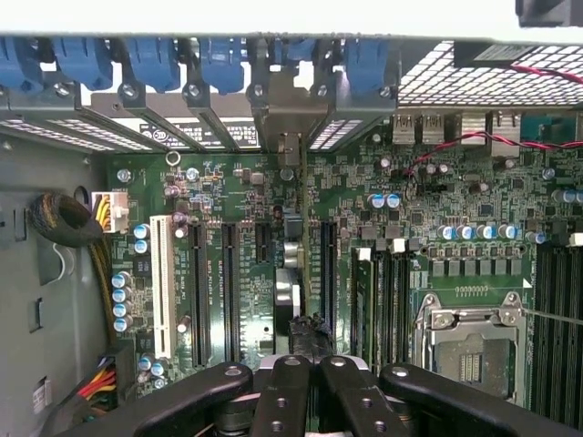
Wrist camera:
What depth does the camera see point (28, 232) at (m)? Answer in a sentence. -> From the viewpoint of this photo, point (28, 232) is 0.160m away.
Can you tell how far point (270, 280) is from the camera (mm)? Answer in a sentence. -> Looking through the camera, point (270, 280) is about 228mm away.
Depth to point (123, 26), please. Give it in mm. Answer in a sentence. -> Relative to the camera, point (123, 26) sits at a depth of 72mm.
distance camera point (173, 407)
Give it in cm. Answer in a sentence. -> The distance between the lens and point (173, 407) is 8.4cm.
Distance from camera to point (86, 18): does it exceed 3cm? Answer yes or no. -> Yes.
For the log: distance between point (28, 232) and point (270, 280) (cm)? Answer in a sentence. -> The distance separating point (28, 232) and point (270, 280) is roughly 12.9cm.
